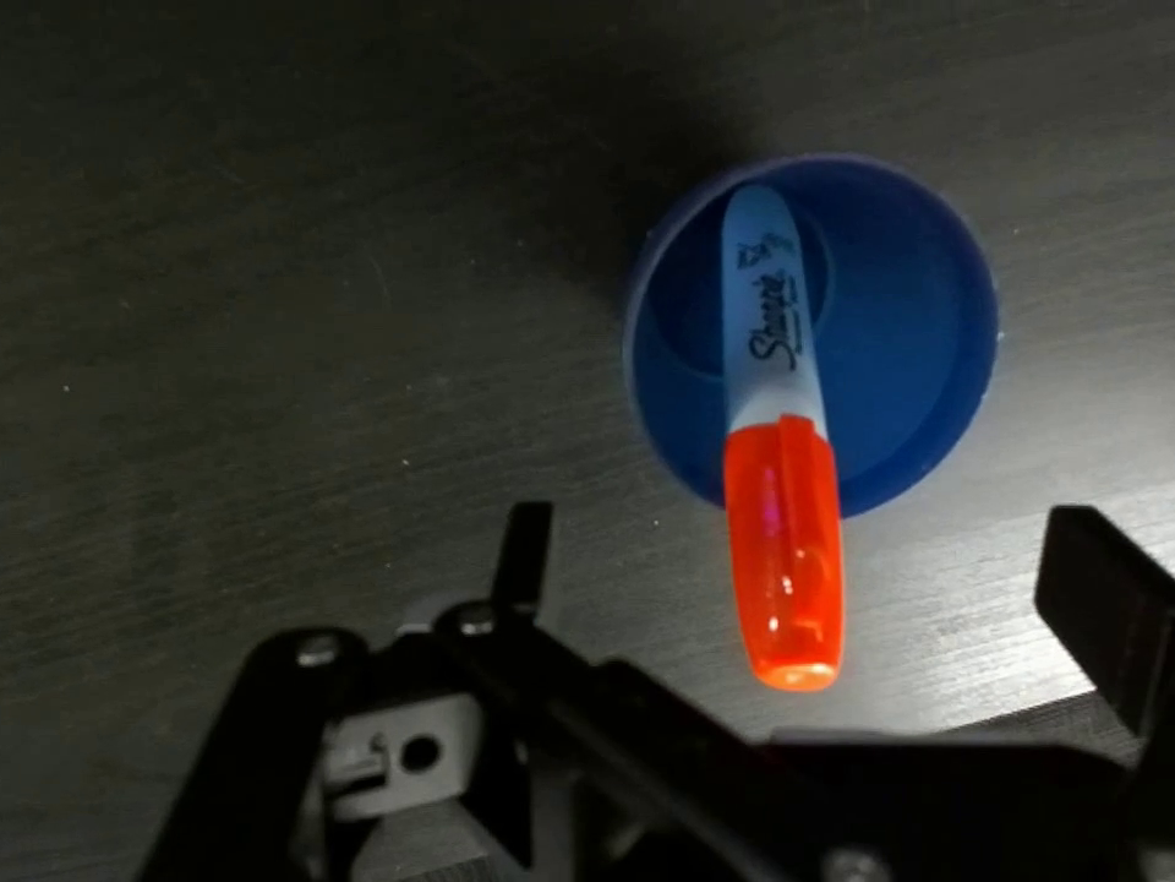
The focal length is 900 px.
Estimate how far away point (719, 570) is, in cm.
28.2
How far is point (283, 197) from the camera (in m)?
0.236
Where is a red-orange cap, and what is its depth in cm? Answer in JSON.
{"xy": [782, 491], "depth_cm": 16.6}
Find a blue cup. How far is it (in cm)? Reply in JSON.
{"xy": [902, 298], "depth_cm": 21.0}
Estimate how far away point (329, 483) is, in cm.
26.2
